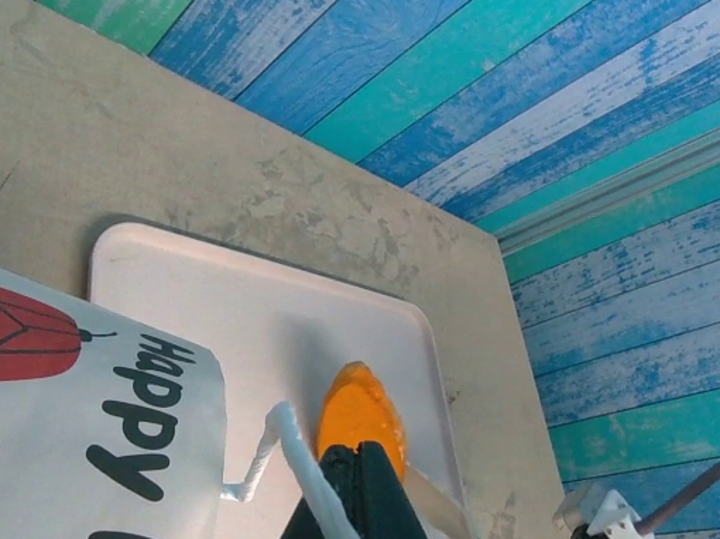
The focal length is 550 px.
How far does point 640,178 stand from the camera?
81.6cm

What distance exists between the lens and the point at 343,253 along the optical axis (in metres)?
0.575

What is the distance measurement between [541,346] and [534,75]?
0.444 meters

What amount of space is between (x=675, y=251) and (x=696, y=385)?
188 mm

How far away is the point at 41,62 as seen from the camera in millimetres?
387

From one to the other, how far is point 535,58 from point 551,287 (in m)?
0.416

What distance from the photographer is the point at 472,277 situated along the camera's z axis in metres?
0.784

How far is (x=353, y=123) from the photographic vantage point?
628 mm

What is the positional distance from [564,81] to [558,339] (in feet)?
1.343

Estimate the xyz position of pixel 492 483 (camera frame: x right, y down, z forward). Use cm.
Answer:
(15.0, 24.3, 62.2)

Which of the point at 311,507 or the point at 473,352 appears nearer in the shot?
the point at 311,507

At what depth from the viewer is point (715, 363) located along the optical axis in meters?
0.721

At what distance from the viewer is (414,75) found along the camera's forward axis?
1.903ft

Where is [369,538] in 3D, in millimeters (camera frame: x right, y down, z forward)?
(1, 31, 63)

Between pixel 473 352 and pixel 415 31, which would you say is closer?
pixel 415 31

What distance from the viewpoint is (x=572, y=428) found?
82.1 centimetres

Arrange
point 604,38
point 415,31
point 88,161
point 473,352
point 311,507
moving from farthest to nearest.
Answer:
point 473,352, point 604,38, point 415,31, point 88,161, point 311,507

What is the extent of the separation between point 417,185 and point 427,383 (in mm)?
294

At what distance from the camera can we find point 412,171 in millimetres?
734

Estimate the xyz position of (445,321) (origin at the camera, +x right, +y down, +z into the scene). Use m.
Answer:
(0.105, 0.064, 0.681)

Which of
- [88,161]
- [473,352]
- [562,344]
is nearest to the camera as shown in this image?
[88,161]

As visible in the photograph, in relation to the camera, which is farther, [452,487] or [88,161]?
[452,487]

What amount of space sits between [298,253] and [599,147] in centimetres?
47.8
